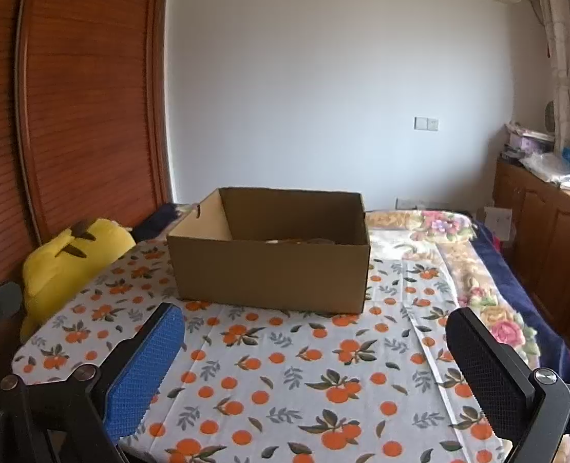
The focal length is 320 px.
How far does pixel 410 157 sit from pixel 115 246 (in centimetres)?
192.3

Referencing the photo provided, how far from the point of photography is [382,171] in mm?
2128

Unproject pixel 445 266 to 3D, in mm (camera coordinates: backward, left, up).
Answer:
(-1045, -584, -135)

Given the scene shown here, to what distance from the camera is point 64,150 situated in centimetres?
80.7

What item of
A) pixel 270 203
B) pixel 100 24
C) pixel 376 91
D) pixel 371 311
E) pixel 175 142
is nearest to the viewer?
pixel 371 311

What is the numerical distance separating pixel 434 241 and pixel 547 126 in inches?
61.65

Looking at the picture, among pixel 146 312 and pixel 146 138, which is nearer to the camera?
pixel 146 312

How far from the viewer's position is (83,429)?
1.99 inches

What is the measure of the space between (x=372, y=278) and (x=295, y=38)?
1.92m

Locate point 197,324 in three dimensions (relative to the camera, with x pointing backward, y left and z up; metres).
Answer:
(-0.456, 0.135, -0.142)

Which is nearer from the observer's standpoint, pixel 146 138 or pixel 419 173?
pixel 146 138

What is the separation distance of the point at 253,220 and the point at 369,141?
1.64 metres

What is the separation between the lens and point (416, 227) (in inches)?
53.21

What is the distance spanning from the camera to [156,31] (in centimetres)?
113.2

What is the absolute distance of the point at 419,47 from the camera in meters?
1.72

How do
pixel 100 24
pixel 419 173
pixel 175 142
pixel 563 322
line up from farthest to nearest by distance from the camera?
1. pixel 175 142
2. pixel 419 173
3. pixel 563 322
4. pixel 100 24

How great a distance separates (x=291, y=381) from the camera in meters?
0.36

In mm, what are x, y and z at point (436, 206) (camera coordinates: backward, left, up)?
(-2135, -1109, 177)

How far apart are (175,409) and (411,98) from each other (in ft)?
7.05

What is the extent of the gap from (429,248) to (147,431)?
117.7 cm

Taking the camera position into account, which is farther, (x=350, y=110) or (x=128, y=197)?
(x=350, y=110)

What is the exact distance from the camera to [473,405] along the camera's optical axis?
28.5 cm

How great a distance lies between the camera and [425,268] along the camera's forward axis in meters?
0.57
